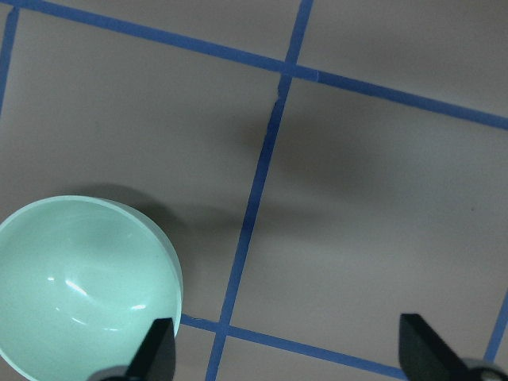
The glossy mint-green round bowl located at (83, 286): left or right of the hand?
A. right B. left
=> B
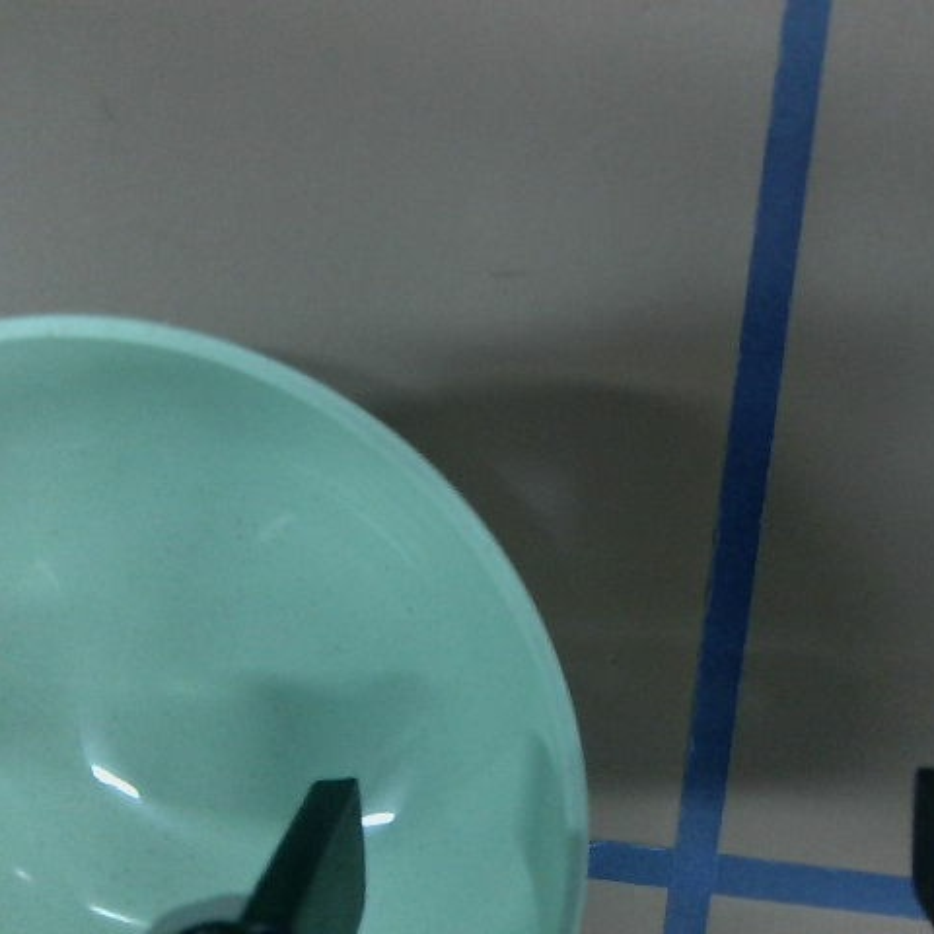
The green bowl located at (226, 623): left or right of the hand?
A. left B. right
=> A
